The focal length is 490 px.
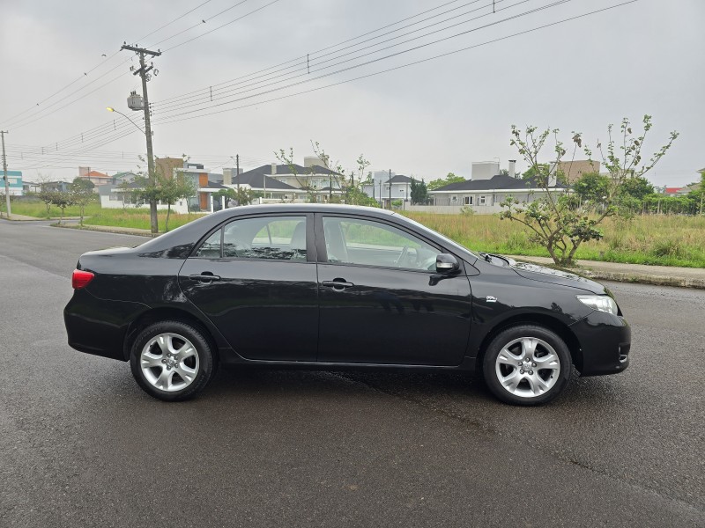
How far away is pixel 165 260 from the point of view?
13.3 feet

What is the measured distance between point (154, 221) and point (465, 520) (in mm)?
27701

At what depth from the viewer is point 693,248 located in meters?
13.0

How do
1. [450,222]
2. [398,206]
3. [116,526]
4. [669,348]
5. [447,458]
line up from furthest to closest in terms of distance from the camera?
[398,206], [450,222], [669,348], [447,458], [116,526]

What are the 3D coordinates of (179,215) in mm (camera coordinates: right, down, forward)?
(-14092, -3980, 40031)

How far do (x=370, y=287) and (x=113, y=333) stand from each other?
216cm

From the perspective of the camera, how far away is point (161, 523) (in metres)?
2.48

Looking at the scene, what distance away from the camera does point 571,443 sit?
3322 millimetres

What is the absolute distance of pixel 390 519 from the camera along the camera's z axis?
2508mm

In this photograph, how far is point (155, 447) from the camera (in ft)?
10.7

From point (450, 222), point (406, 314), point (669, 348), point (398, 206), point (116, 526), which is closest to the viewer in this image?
point (116, 526)

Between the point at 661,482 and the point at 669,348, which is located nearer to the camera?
the point at 661,482

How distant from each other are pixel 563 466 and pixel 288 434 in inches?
70.7

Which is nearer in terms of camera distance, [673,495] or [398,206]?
[673,495]

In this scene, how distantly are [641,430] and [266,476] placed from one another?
8.65ft

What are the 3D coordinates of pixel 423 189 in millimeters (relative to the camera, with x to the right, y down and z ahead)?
(10717, -11250, 74312)

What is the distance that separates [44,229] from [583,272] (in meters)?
31.1

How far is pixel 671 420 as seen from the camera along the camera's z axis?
367cm

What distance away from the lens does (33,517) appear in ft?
8.26

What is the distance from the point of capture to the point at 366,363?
3.95 meters

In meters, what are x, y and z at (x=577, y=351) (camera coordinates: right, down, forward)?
(1.79, 0.70, 3.92)

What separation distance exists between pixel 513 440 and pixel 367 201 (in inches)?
708

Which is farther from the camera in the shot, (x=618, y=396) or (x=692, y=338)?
(x=692, y=338)
